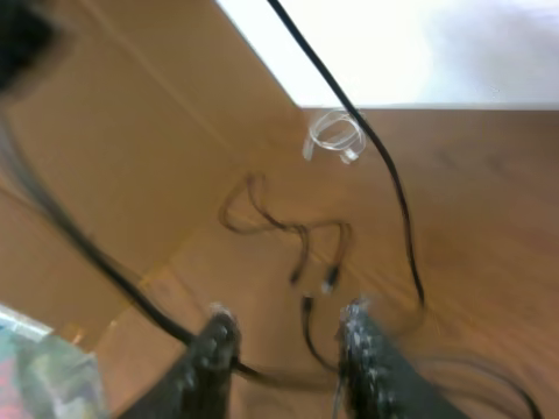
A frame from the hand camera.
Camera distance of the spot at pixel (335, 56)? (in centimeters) Roughly 74.3 centimeters.
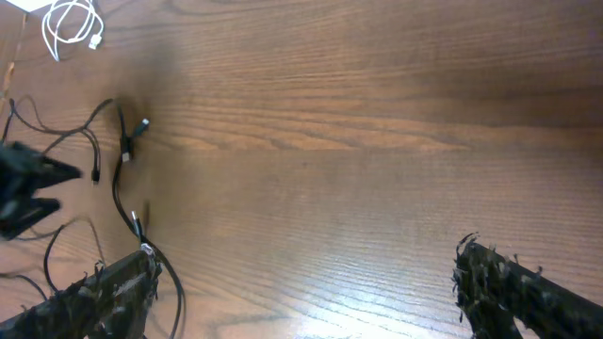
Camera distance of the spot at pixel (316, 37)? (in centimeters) Roughly 36.7 centimeters.
